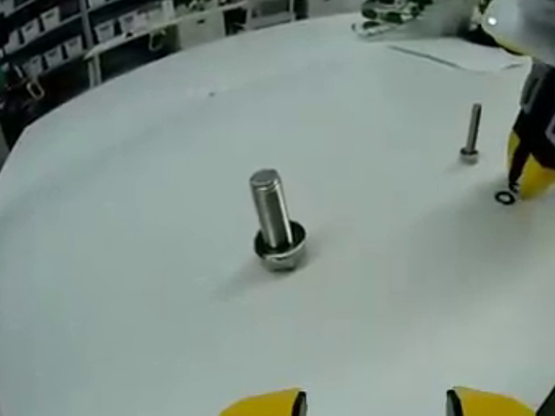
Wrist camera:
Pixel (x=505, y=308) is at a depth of 7in.
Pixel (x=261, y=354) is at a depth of 8in.
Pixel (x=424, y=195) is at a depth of 11in.
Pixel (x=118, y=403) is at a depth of 7in.
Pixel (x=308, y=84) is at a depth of 21in.
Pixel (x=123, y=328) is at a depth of 9in.
